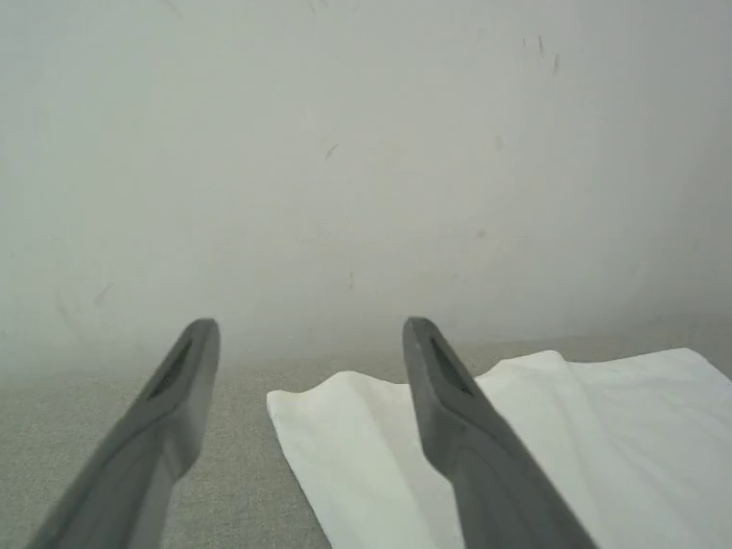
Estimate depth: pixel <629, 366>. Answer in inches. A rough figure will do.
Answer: Roughly 14in
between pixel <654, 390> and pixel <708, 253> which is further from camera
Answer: Pixel <708, 253>
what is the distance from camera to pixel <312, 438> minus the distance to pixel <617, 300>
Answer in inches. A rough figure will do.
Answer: Roughly -11in
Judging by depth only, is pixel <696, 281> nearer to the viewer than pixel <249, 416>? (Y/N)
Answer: N
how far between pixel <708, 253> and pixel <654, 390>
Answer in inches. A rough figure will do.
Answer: Roughly 13in
